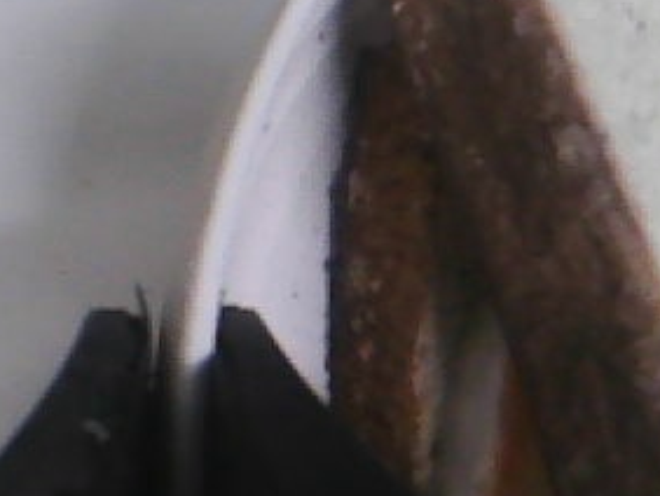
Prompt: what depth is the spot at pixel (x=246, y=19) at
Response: 231 mm, roughly.

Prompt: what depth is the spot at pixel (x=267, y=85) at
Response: 120 mm, roughly.

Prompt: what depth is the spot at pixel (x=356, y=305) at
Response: 158 mm, roughly.

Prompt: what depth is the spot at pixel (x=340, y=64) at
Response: 164 mm, roughly.

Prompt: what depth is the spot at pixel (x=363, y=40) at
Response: 165 mm, roughly.

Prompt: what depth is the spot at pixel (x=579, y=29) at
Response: 144 mm, roughly.

